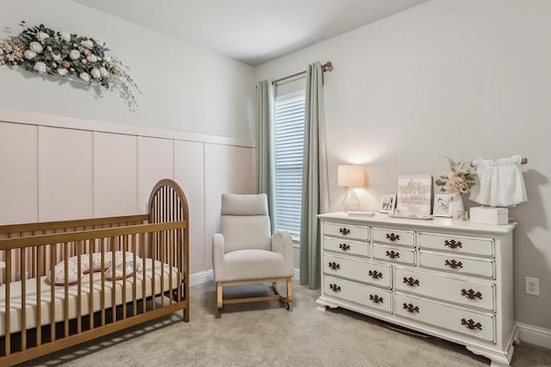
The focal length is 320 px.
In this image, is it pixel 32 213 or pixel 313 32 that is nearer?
pixel 32 213

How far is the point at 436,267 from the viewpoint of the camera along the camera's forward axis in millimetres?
2142

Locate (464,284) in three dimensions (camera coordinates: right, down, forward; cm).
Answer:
(122, 65, 201)

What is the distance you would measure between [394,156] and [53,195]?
2.94 meters

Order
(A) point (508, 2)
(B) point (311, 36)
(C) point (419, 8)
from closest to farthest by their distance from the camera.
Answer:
(A) point (508, 2), (C) point (419, 8), (B) point (311, 36)

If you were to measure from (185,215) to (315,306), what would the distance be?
1420 mm

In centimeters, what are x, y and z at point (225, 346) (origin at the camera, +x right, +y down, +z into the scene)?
(-34, 112, 215)

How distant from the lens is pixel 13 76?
244cm

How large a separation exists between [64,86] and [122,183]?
0.93 meters

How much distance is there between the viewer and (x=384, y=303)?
7.83 feet

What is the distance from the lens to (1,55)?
236 centimetres

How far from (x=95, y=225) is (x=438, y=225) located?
8.86 ft

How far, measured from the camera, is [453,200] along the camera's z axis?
2418 millimetres

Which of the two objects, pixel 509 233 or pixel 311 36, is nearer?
pixel 509 233

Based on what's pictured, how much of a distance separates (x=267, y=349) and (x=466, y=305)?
1324 millimetres

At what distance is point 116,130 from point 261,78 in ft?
6.40

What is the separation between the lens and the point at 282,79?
382 centimetres

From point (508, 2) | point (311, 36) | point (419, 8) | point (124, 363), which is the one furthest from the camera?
point (311, 36)

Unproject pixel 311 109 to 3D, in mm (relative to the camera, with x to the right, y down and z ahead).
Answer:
(389, -797, 3434)

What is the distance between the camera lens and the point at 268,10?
9.29 ft

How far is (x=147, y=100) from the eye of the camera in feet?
10.5

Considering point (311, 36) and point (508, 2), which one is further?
point (311, 36)

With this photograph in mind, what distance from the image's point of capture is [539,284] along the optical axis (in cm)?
217
